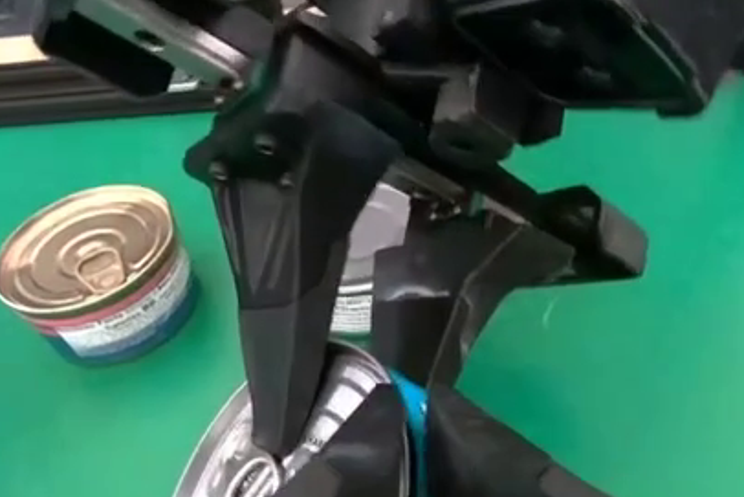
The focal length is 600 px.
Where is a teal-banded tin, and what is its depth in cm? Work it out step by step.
Position in the image: (92, 268)
Endpoints: (22, 316), (178, 238)
Apparent size = √((178 − 22)² + (316 − 238)²) = 174 px
True size ≈ 7.3 cm
Distance from the camera = focal length × true size / apparent size = 600 × 7.3 / 174 = 25.2 cm
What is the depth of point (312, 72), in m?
0.122
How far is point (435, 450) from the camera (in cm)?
8.9
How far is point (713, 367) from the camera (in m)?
0.241
